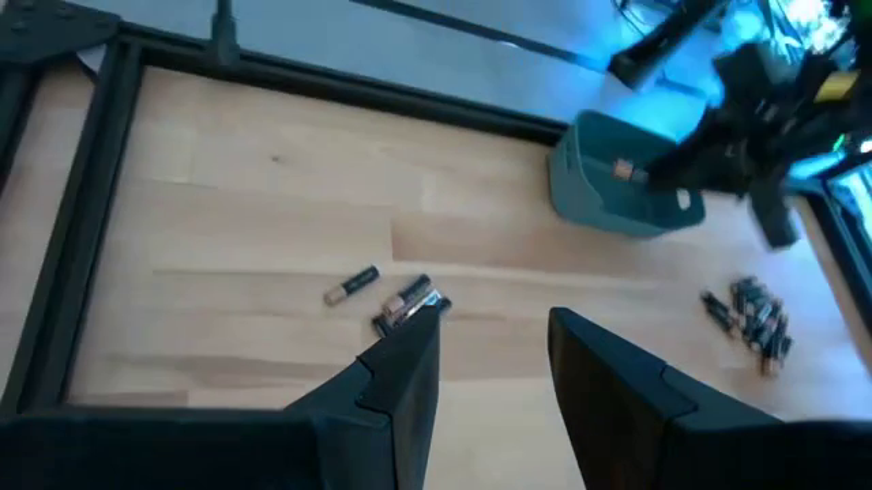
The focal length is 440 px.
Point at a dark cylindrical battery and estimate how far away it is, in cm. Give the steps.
Location: (364, 278)
Edge pixels: (325, 301), (376, 271)
Span in the image = √((376 − 325)² + (301 − 271)²) = 59 px
Real span ≈ 4.3 cm
Depth = focal length × real span ÷ span in the image = 440 × 4.3 ÷ 59 = 32.1 cm
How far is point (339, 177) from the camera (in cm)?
35.9
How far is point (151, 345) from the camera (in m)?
0.265
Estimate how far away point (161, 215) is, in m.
0.295
